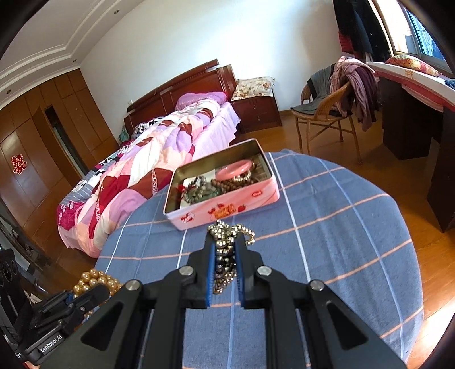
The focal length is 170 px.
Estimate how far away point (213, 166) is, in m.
0.404
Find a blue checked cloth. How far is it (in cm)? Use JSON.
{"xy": [332, 228], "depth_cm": 19.3}
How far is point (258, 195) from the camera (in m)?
0.266
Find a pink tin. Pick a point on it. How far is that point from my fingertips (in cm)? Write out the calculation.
Where the fingertips would meet: at (223, 241), depth ≈ 12.9 cm
Pink tin: at (264, 192), depth ≈ 26.3 cm
Forward = object depth - fingertip depth = 26.3 - 12.9 = 13.4 cm
Right of the fingertips ≈ 6.4 cm
Down from the fingertips ≈ -3.8 cm
Distance = √(forward² + right² + down²) = √(13.4² + 6.4² + (-3.8)²) = 15.3 cm
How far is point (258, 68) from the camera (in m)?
1.824
